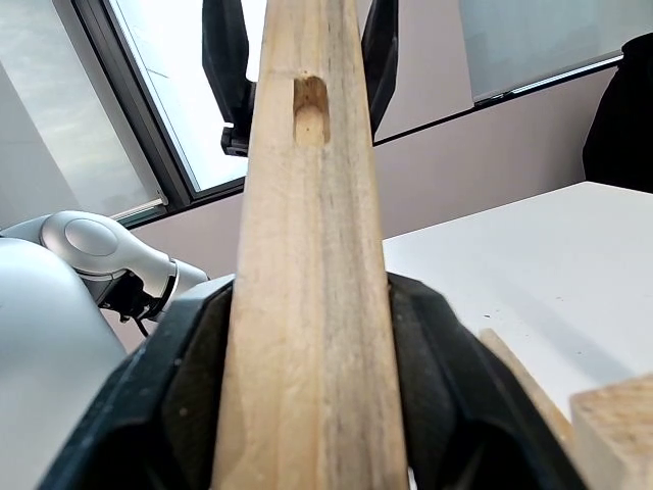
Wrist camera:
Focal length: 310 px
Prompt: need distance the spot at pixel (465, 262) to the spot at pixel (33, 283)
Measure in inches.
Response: 24.8 in

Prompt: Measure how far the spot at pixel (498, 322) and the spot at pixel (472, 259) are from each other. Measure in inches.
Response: 8.1 in

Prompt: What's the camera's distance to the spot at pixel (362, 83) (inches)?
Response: 4.1 in

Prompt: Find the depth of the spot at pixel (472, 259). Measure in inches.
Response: 24.2 in

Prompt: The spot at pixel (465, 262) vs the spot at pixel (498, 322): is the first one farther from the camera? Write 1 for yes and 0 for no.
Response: 1

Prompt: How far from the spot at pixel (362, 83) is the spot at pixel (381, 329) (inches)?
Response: 3.2 in

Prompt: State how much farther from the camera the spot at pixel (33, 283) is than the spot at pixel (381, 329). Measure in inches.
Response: 5.2 in

